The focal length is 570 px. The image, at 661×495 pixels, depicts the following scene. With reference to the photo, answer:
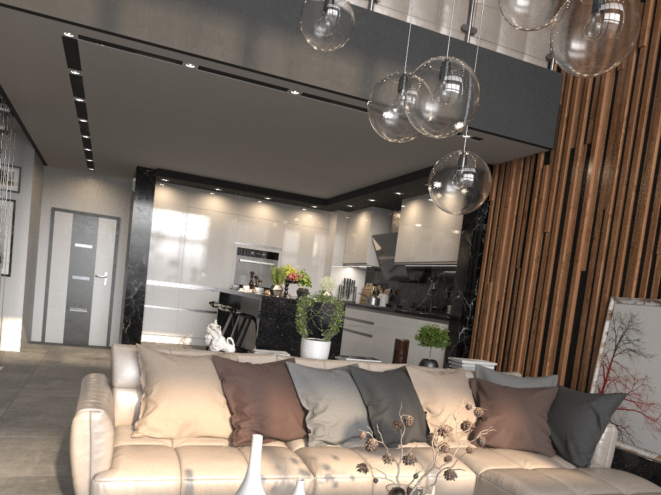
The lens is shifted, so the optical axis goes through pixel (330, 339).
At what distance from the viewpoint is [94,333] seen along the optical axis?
8917 mm

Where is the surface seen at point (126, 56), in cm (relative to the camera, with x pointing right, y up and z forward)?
(-135, 188, 374)

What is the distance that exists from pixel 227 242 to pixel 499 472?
20.7ft

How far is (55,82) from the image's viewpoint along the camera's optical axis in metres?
4.45

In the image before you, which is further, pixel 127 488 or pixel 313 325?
pixel 313 325

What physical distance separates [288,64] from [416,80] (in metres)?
2.39

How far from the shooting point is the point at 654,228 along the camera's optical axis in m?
3.74

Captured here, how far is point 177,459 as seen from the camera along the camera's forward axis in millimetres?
2667

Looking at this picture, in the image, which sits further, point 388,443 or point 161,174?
point 161,174

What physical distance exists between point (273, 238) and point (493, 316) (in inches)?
176

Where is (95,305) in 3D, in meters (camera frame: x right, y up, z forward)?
(-3.69, 0.54, 8.88)

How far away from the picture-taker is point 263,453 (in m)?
2.89

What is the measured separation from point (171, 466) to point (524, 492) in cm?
174

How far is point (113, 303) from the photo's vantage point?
8.99m

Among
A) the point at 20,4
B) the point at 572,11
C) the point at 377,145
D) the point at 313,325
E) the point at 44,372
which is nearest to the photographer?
the point at 572,11

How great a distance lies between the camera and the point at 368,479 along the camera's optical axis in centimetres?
291

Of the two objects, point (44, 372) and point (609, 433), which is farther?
point (44, 372)

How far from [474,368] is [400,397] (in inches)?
46.9

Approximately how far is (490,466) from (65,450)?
2.74 meters

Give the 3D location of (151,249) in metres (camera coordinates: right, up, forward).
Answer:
(-2.57, 1.29, 8.09)

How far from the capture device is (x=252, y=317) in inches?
232

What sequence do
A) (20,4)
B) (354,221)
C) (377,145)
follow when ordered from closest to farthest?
(20,4), (377,145), (354,221)

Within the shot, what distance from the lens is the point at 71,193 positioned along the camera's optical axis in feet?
28.2
